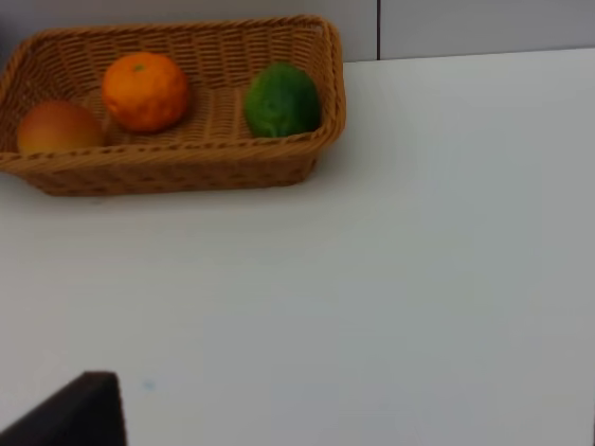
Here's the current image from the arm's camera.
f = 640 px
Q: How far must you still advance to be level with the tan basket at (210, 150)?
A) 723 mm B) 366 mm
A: B
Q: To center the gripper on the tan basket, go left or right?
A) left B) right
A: A
